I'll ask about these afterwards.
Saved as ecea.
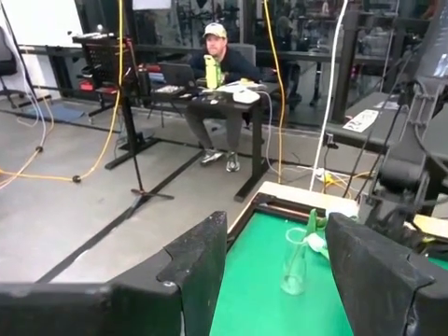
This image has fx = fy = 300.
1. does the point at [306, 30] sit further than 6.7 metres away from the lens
No
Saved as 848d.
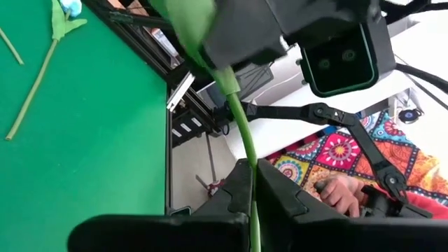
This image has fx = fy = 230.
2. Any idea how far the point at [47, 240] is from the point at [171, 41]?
0.72 metres
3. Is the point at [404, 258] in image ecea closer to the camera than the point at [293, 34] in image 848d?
Yes
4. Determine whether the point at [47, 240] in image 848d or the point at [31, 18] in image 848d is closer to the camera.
The point at [47, 240] in image 848d
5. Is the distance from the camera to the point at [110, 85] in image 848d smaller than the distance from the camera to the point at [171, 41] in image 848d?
Yes
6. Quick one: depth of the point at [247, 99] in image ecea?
2.05 metres
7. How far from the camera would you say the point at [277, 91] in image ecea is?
2.45 metres
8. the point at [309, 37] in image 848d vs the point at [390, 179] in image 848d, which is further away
The point at [390, 179] in image 848d
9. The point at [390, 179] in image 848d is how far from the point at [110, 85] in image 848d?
0.65 metres
